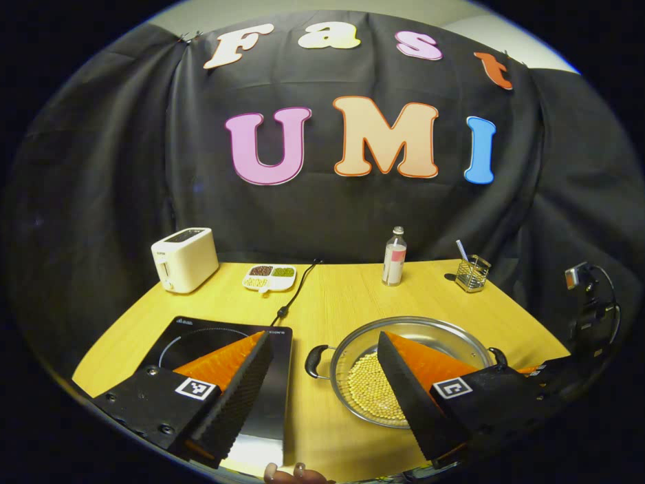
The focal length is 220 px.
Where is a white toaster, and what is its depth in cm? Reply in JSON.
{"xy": [184, 259], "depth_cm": 51.2}
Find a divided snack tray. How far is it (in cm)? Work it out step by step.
Location: (269, 277)
Endpoints: (243, 278), (296, 278)
Size in the image = 296 − 243 = 53 px
True size ≈ 16.1 cm
Distance = focal length × true size / size in the image = 220 × 16.1 / 53 = 66.8 cm
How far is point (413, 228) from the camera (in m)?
0.708
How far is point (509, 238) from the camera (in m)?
0.672
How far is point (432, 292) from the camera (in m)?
0.549
